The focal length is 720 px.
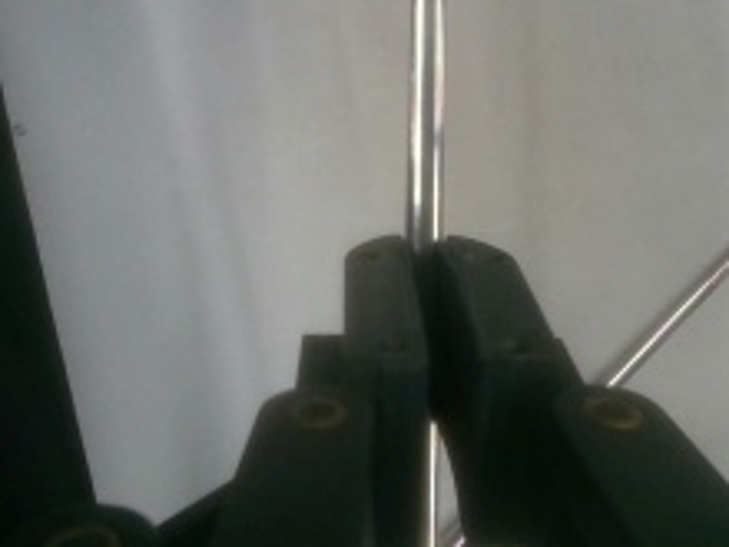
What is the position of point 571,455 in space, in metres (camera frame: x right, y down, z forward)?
(0.019, 0.016, 0.066)

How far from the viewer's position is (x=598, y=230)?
203 mm

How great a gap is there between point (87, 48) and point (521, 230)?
123 mm

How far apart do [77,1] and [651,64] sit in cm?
15.6

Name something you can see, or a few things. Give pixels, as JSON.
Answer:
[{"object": "thin steel rod", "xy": [422, 61]}]

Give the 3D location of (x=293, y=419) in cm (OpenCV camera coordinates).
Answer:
(-0.7, 1.4, 6.8)

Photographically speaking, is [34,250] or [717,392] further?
[717,392]

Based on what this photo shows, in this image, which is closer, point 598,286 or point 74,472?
point 74,472

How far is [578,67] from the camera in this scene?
0.200 m

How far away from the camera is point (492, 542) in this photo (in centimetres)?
7.9

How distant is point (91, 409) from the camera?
0.181 m

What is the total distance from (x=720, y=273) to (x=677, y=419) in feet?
0.144

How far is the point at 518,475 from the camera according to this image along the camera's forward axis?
7.6 centimetres

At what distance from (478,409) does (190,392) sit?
0.406 ft

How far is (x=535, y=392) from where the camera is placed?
7.4 cm

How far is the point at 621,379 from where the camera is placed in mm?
205

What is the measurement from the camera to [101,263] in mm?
180

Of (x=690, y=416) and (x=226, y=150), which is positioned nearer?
(x=226, y=150)
